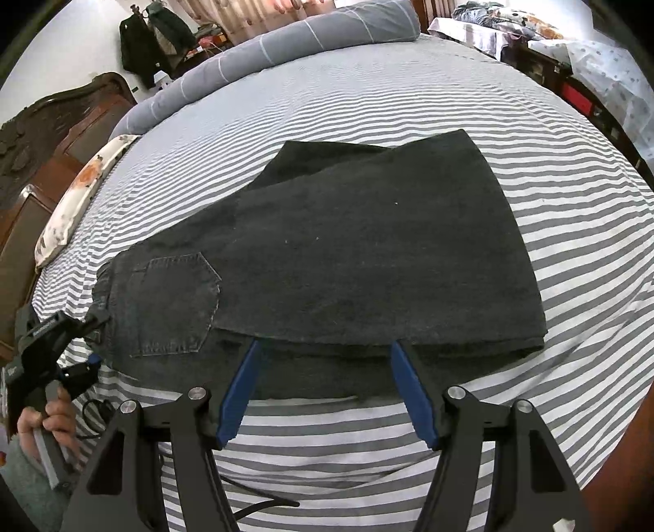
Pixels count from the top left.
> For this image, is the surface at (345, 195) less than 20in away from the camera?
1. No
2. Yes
2
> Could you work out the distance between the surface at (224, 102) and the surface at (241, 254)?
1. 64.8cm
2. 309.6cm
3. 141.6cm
1
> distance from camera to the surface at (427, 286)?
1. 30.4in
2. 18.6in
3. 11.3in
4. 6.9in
4
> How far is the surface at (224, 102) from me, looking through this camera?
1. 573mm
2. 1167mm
1
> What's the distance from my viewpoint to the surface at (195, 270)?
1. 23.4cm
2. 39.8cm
1
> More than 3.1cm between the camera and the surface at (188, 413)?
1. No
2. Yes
2
